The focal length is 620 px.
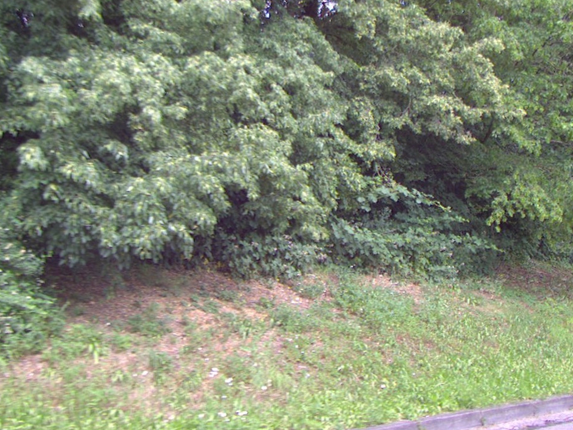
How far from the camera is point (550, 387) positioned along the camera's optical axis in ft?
25.7

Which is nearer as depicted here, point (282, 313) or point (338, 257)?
point (282, 313)

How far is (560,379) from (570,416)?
3.26ft

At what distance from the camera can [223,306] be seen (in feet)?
25.5

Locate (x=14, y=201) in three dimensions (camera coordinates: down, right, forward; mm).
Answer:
(-142, -2659, 5772)

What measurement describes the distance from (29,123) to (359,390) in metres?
4.20

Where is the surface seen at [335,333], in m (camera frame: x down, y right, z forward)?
(1.42, 0.60, 7.79)

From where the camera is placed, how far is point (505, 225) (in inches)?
722

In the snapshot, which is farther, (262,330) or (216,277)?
(216,277)

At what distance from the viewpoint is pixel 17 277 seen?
19.2 feet

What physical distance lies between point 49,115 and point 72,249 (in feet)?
4.15

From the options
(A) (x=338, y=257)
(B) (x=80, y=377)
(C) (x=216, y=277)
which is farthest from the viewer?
(A) (x=338, y=257)

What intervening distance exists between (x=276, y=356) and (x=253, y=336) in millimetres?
391

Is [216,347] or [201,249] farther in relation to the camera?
[201,249]

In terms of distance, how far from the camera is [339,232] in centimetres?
1088

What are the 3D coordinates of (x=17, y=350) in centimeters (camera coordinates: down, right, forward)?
(119, -249, 535)

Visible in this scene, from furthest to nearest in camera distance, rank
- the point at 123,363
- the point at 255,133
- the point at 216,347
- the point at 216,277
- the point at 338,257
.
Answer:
the point at 338,257
the point at 216,277
the point at 255,133
the point at 216,347
the point at 123,363

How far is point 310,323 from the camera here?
784 cm

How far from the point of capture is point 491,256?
15.4 m

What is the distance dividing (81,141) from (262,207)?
2.36 meters

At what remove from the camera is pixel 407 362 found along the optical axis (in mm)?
7760

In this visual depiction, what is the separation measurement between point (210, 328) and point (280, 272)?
9.25 feet

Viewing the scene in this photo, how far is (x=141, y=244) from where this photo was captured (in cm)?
552
